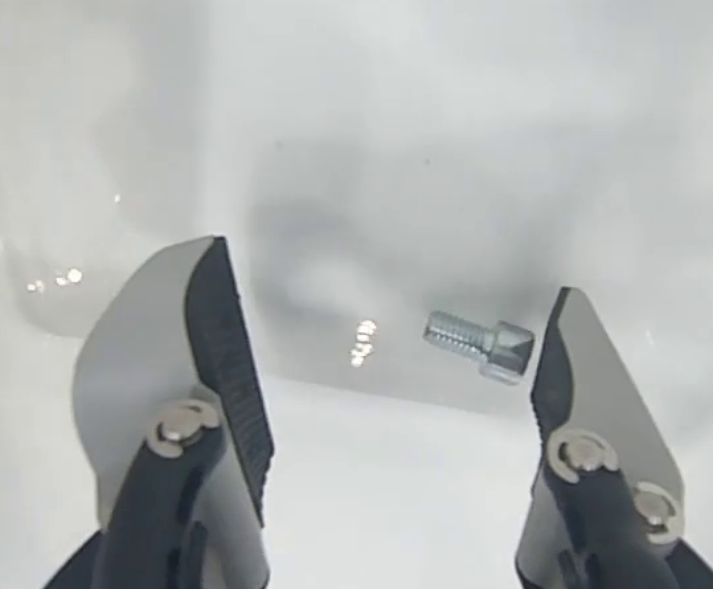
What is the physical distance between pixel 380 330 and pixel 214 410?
0.072 meters

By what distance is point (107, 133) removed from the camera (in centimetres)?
13.0

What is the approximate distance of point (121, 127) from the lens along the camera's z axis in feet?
0.424

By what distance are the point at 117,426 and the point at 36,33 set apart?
7.5 centimetres

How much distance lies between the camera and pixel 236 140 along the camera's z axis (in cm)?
13.0

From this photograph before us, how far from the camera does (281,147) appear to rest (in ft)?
0.430

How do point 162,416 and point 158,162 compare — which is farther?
point 158,162

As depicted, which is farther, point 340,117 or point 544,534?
point 340,117

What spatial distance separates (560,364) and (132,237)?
9.9 centimetres

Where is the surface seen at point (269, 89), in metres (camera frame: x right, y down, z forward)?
(-0.017, -0.040, 0.122)

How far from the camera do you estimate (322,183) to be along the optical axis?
13.6 cm

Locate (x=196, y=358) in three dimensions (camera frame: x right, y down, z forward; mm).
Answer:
(-27, 11, 105)

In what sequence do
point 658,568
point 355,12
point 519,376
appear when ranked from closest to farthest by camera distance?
point 658,568 < point 355,12 < point 519,376

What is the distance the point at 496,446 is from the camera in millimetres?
197

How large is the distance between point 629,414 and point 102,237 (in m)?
0.119

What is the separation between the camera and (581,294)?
0.139m

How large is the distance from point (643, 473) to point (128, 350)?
82mm

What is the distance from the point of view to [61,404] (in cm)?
18.4

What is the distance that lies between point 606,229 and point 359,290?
0.190 ft

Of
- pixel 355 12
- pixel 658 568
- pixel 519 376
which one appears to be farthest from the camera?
pixel 519 376

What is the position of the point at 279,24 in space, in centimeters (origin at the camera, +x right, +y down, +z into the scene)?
(-1.4, -4.9, 11.3)

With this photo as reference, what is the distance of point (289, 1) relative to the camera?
111 millimetres
